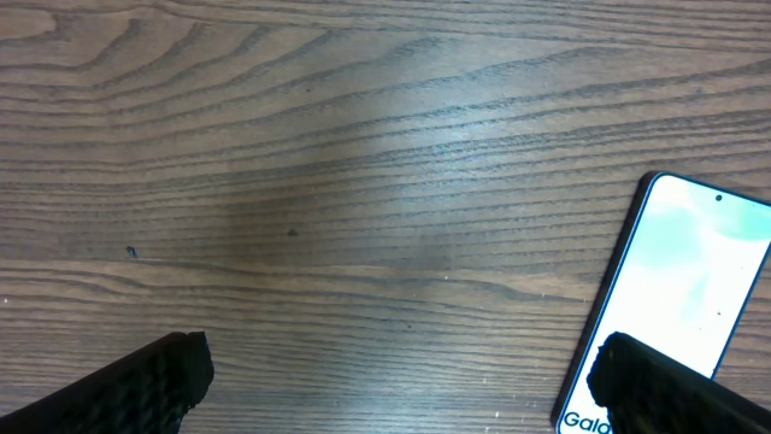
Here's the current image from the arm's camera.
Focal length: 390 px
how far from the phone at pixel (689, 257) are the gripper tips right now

The gap from the gripper tips to the phone at pixel (689, 257) is around 7.7 in.

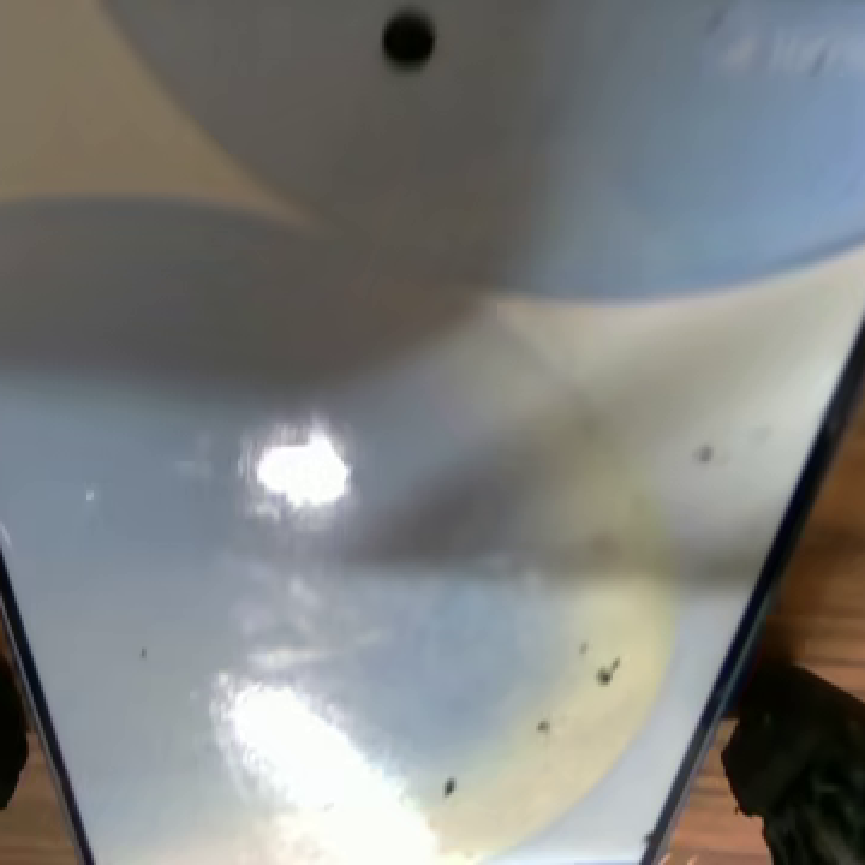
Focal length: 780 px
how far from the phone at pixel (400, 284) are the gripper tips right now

The gap from the gripper tips to the phone at pixel (400, 284) is around 2.2 in.

